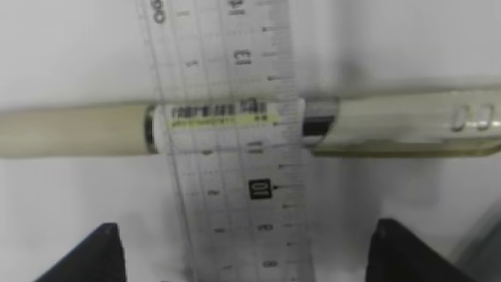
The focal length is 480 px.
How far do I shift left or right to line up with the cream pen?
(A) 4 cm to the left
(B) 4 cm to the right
(A) 4 cm to the left
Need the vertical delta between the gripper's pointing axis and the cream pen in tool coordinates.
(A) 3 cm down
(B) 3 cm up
(B) 3 cm up
